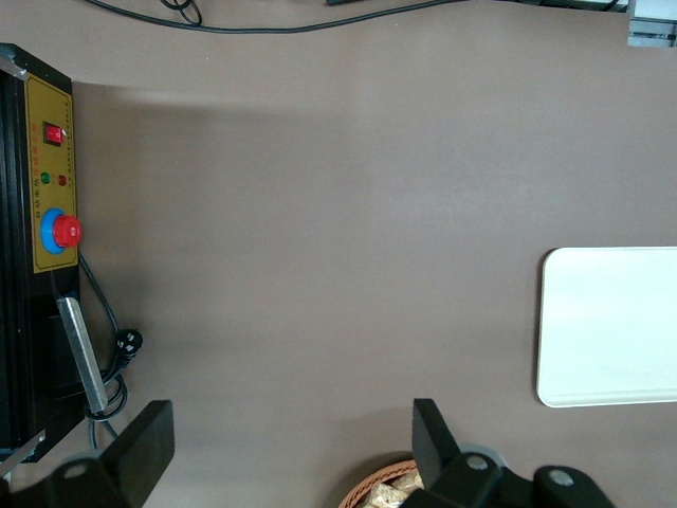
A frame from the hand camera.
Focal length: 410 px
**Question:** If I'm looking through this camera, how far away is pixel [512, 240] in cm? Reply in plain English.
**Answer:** 62.4 cm.

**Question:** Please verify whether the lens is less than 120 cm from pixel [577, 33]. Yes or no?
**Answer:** yes

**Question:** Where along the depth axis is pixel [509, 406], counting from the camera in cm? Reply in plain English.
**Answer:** Depth: 65.7 cm.

